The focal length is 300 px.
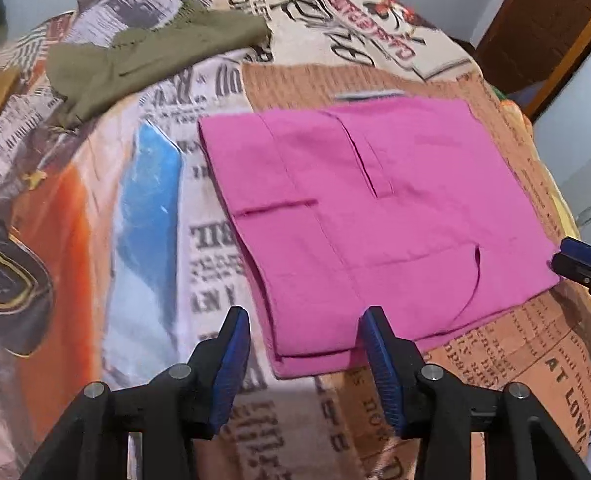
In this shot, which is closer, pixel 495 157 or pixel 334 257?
pixel 334 257

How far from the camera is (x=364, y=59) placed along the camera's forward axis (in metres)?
0.364

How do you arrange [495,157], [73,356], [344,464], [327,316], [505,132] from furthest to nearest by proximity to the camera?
[505,132] → [495,157] → [73,356] → [327,316] → [344,464]

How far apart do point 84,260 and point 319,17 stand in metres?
0.529

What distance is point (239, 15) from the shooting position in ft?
1.062

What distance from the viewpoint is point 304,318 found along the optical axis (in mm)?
138

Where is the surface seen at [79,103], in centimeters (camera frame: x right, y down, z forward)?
(-27.3, -17.0, 28.0)

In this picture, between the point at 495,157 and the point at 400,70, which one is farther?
the point at 400,70

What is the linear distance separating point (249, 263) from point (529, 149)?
47.9 centimetres

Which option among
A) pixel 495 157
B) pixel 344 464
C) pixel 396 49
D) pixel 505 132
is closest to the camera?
pixel 344 464

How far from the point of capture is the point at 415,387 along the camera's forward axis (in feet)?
0.237

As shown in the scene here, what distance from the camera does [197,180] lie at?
7.90 inches

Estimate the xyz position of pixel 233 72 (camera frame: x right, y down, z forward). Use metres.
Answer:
(-0.075, -0.196, 0.313)

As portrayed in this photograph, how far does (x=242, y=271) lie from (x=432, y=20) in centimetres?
230.6

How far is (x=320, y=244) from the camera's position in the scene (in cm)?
16.3

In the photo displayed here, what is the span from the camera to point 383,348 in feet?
0.301

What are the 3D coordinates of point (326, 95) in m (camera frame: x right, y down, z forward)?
(0.036, -0.170, 0.327)

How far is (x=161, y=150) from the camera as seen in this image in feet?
0.719

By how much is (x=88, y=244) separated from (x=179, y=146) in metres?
0.107

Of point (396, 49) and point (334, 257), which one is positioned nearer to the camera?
point (334, 257)

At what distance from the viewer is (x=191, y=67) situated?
286 mm

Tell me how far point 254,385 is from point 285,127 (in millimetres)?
162

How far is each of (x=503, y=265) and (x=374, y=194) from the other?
111 millimetres
